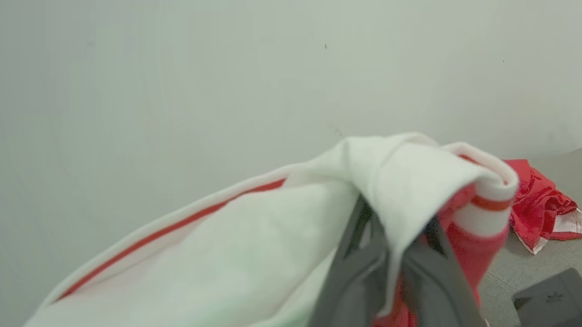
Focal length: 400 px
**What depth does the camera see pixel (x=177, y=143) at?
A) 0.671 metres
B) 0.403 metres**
A)

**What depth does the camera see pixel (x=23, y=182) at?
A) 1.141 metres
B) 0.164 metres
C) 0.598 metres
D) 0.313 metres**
C)

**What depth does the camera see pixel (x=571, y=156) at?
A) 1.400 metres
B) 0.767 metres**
B)

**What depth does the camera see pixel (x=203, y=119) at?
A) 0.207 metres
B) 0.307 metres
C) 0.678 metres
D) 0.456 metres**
C)

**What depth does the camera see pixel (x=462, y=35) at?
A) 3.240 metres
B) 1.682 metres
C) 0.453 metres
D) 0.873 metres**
D)

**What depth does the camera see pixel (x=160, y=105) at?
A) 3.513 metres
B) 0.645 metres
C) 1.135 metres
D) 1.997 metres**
B)

